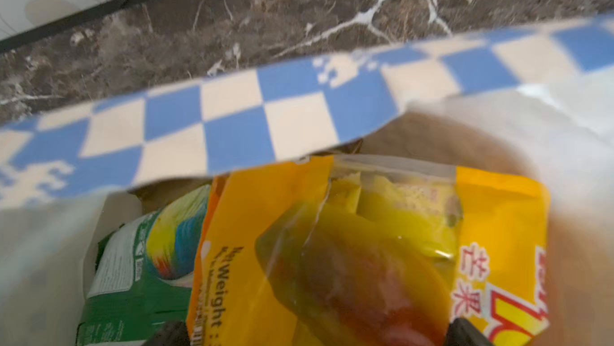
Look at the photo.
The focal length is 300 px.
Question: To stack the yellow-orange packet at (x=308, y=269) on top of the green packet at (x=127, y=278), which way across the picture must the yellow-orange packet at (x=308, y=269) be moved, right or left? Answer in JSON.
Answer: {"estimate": "left"}

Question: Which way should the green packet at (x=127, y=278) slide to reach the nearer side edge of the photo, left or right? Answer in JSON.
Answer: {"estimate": "left"}

